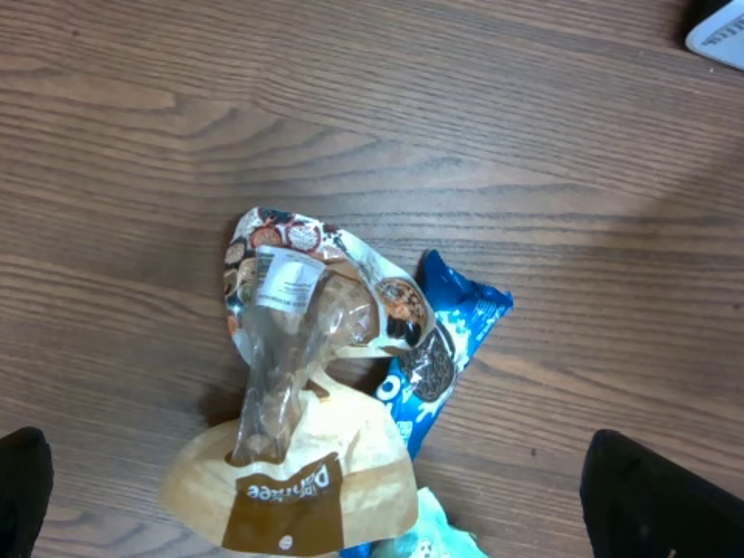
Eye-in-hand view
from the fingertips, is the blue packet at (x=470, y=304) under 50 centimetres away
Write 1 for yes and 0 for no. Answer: 1
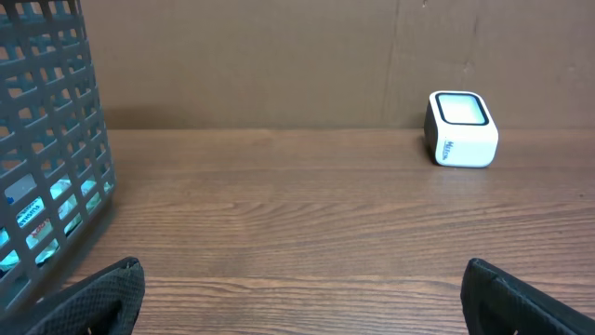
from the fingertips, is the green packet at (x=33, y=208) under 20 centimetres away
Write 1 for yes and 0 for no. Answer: 0
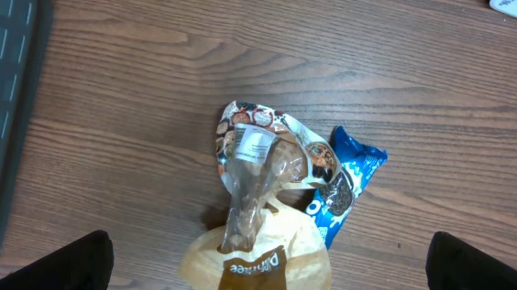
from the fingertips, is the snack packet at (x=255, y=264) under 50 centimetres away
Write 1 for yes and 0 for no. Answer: 1
